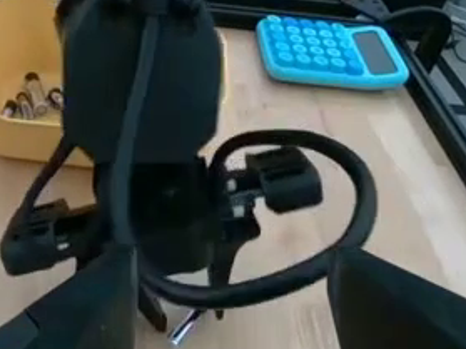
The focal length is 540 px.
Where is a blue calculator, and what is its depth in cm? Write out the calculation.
Pixel: (326, 54)
Edge pixels: (259, 46), (405, 62)
Size in the image = sqrt((405 - 259)^2 + (62 - 46)^2) = 147 px
Actual size ≈ 16.6 cm
Depth = focal length * actual size / size in the image = 540 * 16.6 / 147 = 61.0 cm
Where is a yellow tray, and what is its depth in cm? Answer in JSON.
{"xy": [10, 47], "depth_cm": 48.8}
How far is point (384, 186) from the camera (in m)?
0.486
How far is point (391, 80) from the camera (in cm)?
58.2
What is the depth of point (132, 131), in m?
0.203
